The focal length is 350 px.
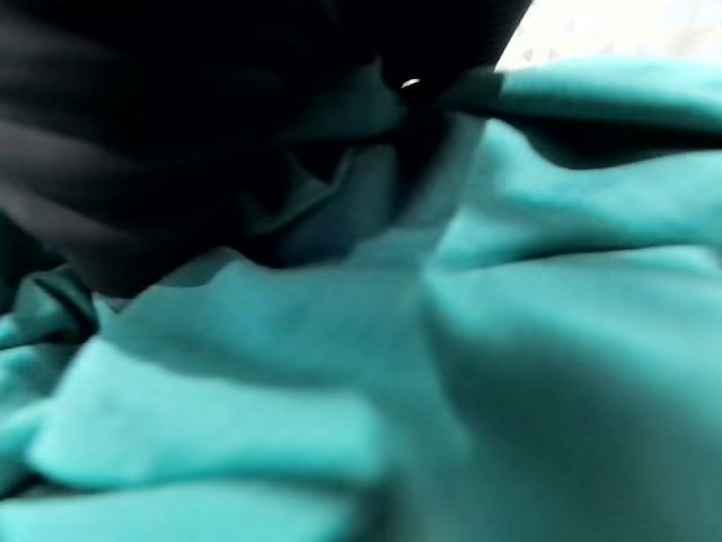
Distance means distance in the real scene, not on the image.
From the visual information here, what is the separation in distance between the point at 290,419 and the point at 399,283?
0.098 ft

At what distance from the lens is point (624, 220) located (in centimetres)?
6.3

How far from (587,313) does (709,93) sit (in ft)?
0.192

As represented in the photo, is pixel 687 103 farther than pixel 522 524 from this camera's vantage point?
Yes

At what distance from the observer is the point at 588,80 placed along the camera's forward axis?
0.072m

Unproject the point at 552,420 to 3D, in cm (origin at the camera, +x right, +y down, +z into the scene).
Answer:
(2.8, 1.8, 4.8)

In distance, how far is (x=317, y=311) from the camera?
0.063m

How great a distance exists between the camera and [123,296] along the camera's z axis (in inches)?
2.76

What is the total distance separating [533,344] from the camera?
0.173 feet

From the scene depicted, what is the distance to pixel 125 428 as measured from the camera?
0.054m

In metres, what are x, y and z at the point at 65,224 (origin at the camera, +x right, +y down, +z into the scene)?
(-0.048, -0.011, 0.061)

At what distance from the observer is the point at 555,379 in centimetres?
5.0

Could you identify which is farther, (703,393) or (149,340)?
(149,340)

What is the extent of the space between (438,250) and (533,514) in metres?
0.042

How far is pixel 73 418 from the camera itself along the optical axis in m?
0.057

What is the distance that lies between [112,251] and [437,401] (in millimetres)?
62

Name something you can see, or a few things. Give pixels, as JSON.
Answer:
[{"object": "teal cloth", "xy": [473, 339]}]
